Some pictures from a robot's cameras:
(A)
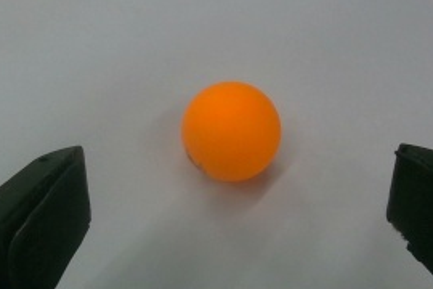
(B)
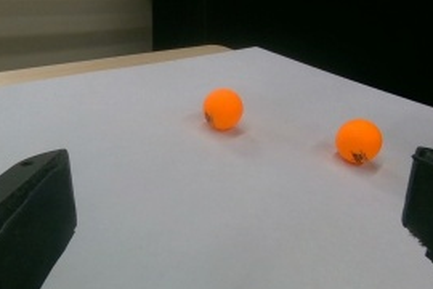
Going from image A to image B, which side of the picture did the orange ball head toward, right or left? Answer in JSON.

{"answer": "right"}

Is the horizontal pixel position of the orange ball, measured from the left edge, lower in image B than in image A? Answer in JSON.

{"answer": "no"}

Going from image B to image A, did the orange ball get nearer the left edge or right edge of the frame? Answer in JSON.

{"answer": "left edge"}

